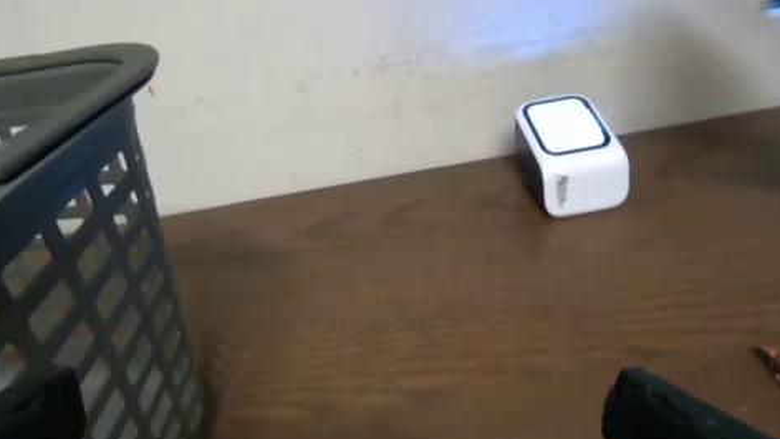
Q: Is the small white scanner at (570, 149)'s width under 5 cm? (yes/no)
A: No
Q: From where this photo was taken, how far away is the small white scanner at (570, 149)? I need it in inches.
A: 21.4
